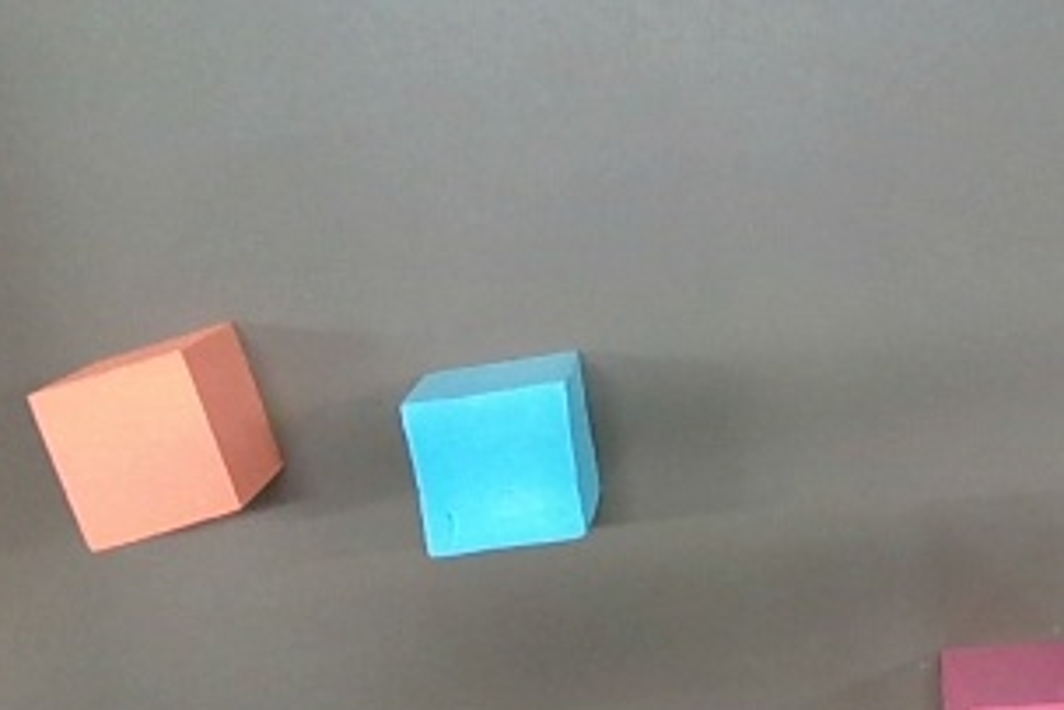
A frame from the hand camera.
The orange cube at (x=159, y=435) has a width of 76mm.
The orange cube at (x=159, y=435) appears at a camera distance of 485mm.
